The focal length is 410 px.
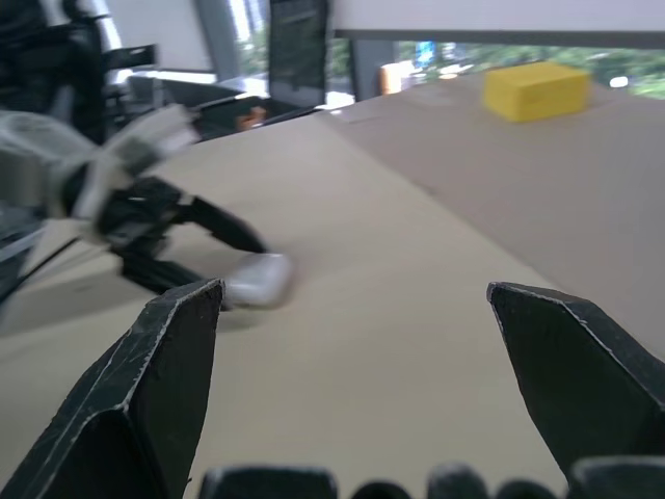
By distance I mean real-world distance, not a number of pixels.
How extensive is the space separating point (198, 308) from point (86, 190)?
0.23m

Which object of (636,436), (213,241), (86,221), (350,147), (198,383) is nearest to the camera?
(636,436)

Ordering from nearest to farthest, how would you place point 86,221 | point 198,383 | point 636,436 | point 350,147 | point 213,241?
point 636,436 < point 198,383 < point 86,221 < point 213,241 < point 350,147

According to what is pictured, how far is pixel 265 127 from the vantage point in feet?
2.13

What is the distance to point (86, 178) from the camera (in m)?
0.26

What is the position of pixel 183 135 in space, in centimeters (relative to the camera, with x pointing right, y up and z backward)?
(-10.1, 7.8, -26.8)

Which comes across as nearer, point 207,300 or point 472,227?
point 207,300

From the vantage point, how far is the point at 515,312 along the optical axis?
0.09 m

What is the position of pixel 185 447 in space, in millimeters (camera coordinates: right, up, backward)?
(-27, -34, -72)

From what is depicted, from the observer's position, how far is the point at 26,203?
266mm

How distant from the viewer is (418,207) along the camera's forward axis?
37.9 cm

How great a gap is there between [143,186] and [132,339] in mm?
239

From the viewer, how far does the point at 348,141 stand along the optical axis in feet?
1.78

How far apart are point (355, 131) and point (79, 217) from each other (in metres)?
0.40

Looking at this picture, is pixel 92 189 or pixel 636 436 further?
pixel 92 189

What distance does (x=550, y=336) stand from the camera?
0.259ft

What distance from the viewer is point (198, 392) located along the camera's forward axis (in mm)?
81

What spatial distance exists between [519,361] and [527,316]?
1.1cm

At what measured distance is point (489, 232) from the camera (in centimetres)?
33.1

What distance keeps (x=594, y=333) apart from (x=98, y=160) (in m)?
0.29

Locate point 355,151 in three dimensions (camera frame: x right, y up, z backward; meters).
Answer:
(0.024, 0.129, -0.510)

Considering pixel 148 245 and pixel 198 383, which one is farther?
pixel 148 245

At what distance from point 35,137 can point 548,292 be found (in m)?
0.32
